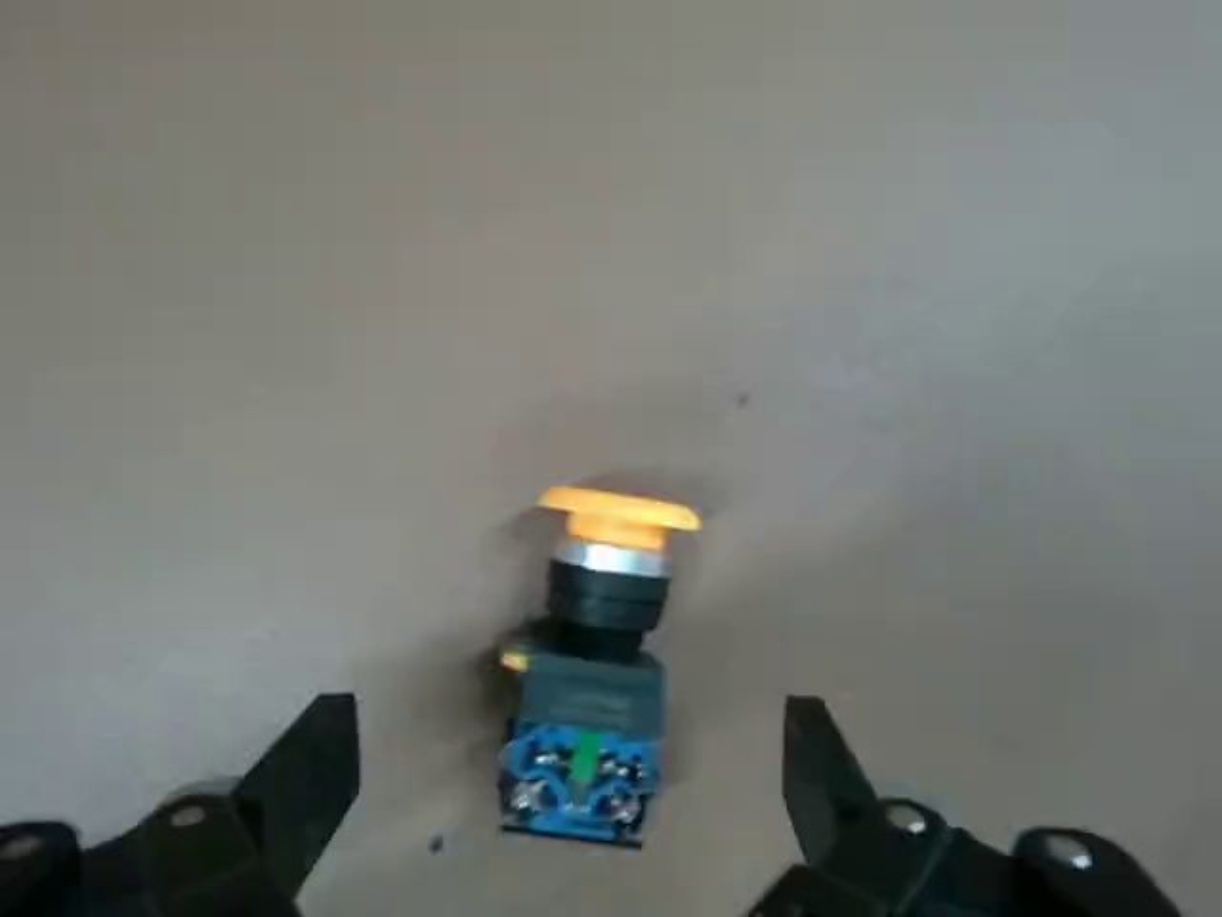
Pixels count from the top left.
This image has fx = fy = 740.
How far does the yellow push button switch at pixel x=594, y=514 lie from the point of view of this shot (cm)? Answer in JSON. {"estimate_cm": 16.9}
